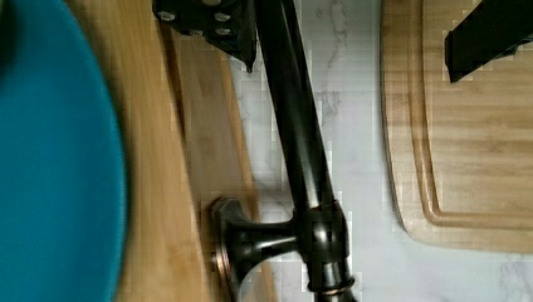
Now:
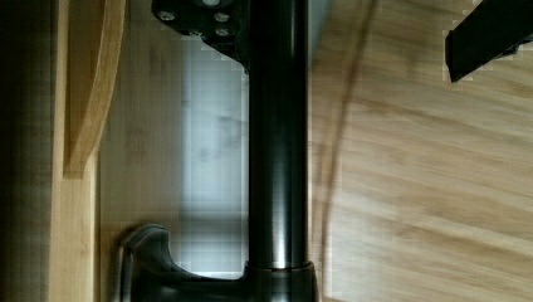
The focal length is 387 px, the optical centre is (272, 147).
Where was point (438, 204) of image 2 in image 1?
[518, 119]
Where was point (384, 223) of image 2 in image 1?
[475, 144]
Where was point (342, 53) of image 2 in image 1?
[410, 15]
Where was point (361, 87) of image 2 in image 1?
[432, 39]
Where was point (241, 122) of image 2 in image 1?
[337, 92]
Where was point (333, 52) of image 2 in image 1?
[402, 16]
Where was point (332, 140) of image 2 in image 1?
[417, 88]
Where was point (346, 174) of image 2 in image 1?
[434, 113]
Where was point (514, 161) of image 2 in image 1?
out of view
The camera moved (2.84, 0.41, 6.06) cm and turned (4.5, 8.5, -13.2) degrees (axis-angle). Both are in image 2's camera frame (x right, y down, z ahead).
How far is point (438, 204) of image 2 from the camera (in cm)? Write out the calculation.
In image 1: (518, 119)
Lens distortion: small
Corrected for the turn = (518, 119) rotated by (-4.5, -8.5, 13.2) degrees = (441, 197)
Disparity in y = 197 - 204 = -7 px, too small to triangulate
Depth ≈ 20.8 cm
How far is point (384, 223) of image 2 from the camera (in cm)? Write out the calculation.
In image 1: (475, 144)
Lens distortion: small
Corrected for the turn = (475, 144) rotated by (-4.5, -8.5, 13.2) degrees = (400, 211)
Disparity in x = 400 - 384 = 16 px
Pixels from centre = 400 - 272 = 128 px
Depth = (focal length * move right - pixels from centre * move ahead) / disparity = (387 * 2.84 - 128 * 6.06) / 16 = (1099.08 - 775.68) / 16 = 323.4 / 16 = 20.2 cm
